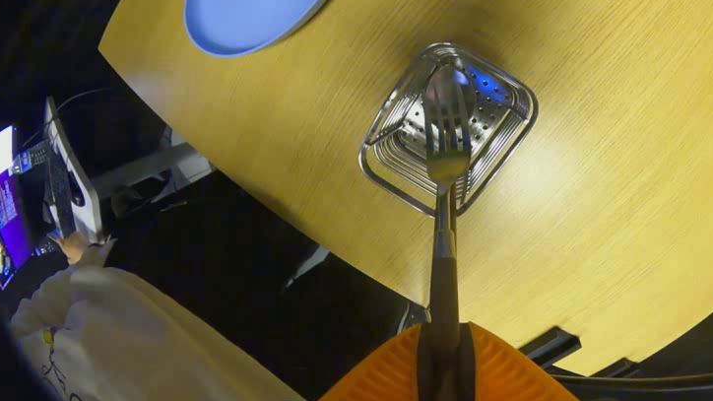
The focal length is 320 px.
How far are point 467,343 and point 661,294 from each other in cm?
32.8

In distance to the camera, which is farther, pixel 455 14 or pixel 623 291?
pixel 623 291

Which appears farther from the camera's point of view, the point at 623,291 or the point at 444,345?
the point at 623,291

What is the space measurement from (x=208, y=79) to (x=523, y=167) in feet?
1.17

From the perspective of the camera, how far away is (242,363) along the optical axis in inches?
9.61

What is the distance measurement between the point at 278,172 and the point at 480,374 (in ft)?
0.97

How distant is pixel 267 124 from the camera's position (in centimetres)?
32.0

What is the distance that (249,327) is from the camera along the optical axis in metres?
0.32

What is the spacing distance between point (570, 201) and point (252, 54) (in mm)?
353

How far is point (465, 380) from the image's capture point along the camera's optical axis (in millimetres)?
86

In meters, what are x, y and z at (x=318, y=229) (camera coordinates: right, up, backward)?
(-0.042, -0.035, -0.349)

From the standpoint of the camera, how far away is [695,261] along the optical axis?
20.2cm

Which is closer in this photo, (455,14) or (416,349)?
(416,349)

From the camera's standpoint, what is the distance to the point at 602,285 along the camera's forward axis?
0.840 ft

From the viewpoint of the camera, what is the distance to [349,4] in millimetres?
241

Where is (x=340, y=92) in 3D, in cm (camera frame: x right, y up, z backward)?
(-1.9, 11.0, -27.8)

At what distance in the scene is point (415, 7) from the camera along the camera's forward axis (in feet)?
0.73
